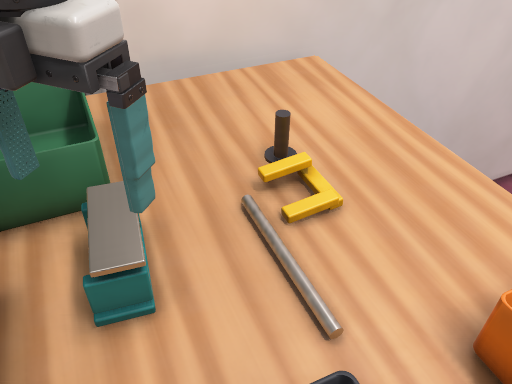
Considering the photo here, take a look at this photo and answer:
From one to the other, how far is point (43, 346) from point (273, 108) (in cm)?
52.8

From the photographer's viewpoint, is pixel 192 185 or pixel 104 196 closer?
pixel 104 196

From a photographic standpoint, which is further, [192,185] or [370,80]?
[370,80]

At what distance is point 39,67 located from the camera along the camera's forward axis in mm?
281

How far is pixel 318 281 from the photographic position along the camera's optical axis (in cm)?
48.6

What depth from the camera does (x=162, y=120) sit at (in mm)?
752

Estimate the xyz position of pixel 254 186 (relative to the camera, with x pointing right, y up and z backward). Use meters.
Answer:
(-0.002, 0.008, -0.615)

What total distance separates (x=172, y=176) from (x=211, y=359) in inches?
11.53

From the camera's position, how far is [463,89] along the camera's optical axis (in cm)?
138.1

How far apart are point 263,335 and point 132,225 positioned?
0.560 feet

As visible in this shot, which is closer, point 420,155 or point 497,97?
point 420,155

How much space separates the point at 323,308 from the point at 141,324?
18.3 cm

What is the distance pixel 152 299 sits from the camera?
0.451m

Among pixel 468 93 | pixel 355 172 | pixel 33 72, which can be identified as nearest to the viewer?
pixel 33 72

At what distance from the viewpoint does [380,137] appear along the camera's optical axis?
0.717 meters

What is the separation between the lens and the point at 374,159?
2.194 ft

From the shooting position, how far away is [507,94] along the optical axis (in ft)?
4.899

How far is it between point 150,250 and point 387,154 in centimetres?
38.7

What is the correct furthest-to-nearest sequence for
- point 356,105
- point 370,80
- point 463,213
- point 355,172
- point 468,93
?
point 468,93 > point 370,80 > point 356,105 > point 355,172 > point 463,213

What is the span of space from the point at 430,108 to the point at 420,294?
1.036 m

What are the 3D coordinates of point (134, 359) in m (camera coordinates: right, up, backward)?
(-0.114, -0.157, -0.412)

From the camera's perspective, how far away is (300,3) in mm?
976

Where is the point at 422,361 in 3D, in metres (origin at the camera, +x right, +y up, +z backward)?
(0.157, -0.160, -0.414)
